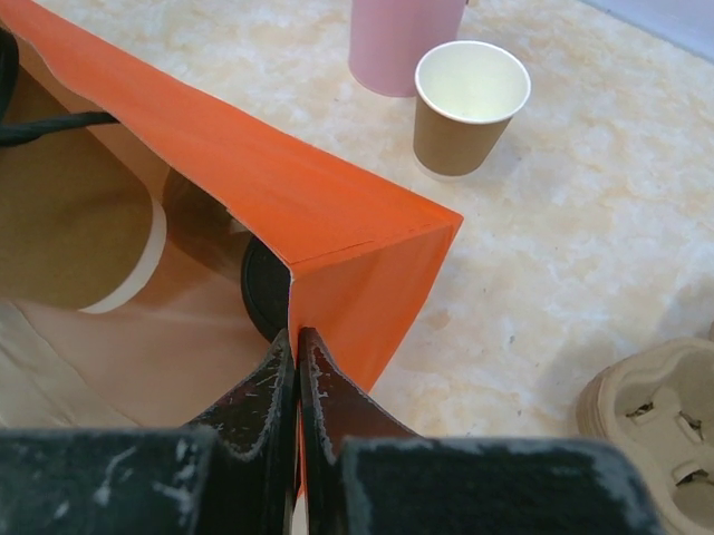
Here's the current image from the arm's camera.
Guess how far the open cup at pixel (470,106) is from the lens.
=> 39.5 centimetres
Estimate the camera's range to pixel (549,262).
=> 42.2 centimetres
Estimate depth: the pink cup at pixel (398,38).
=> 44.3 centimetres
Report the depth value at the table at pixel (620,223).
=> 44.4 centimetres
